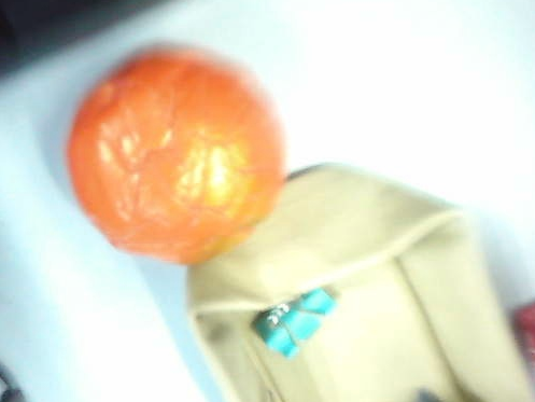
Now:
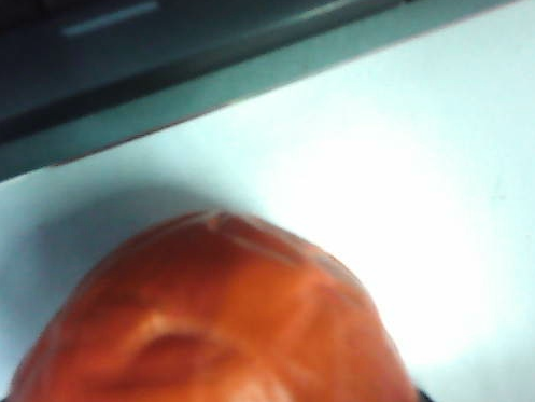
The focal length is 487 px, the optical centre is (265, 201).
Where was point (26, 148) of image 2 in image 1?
[104, 2]
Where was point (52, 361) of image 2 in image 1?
[133, 75]
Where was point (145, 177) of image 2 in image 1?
[174, 31]
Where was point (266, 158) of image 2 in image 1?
[250, 14]
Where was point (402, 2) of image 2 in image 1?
out of view
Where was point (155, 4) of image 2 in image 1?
out of view
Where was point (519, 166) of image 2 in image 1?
[427, 6]
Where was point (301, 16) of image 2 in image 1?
out of view
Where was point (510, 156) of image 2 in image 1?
out of view
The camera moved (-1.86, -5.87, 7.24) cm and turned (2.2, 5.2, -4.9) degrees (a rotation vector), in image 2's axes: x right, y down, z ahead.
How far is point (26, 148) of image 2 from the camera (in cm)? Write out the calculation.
Match in image 1: (104, 2)
Lens distortion: small
Without the rotation = (104, 2) rotated by (-2.2, -5.2, 4.9) degrees = (74, 2)
Shift in y = 2 - 148 = -146 px
Pixels from centre = 2 - 201 = -199 px
Depth = (focal length × move down - pixels from centre × move ahead) / shift = (487 × (-5.87) - (-199) × 7.24) / (-146) = (-2858.69 - (-1440.76)) / (-146) = -1417.93 / (-146) = 9.7 cm
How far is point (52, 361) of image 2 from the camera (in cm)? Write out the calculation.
Match in image 1: (133, 75)
Lens distortion: small
Without the rotation = (133, 75) rotated by (-2.2, -5.2, 4.9) degrees = (97, 79)
Shift in y = 79 - 361 = -282 px
Pixels from centre = 79 - 201 = -122 px
Depth = (focal length × move down - pixels from centre × move ahead) / shift = (487 × (-5.87) - (-122) × 7.24) / (-282) = (-2858.69 - (-883.28)) / (-282) = -1975.41 / (-282) = 7.0 cm
